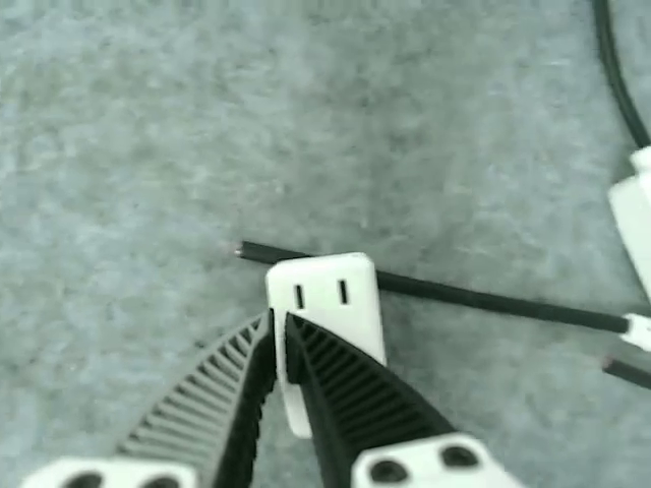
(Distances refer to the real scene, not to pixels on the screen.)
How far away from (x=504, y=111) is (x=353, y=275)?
0.274ft

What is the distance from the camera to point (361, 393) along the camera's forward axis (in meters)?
0.095

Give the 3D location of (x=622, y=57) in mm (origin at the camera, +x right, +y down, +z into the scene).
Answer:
(107, -67, 165)

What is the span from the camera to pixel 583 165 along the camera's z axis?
161mm

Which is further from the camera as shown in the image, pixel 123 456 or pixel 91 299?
pixel 91 299

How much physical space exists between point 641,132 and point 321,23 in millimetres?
115

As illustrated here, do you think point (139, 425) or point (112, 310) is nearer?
point (139, 425)

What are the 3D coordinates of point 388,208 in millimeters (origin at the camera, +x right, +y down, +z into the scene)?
(21, -12, 150)

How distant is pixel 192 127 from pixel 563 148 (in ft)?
0.409

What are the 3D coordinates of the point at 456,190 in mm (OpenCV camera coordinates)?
(44, -18, 154)

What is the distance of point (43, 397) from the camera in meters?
0.133

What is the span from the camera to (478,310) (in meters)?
0.153

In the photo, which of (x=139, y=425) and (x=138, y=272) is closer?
(x=139, y=425)

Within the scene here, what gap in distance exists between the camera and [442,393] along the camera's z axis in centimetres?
15.0

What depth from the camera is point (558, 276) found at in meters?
0.157

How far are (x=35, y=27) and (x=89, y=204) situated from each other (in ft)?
0.184

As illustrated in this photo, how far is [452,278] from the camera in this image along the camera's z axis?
15.2 centimetres

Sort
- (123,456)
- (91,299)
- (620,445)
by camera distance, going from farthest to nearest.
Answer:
1. (620,445)
2. (91,299)
3. (123,456)

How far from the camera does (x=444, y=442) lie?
77 mm

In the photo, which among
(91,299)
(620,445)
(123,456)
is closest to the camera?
(123,456)

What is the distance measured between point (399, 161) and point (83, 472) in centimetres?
11.9

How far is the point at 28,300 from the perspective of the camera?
0.134 metres

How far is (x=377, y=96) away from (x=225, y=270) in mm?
75
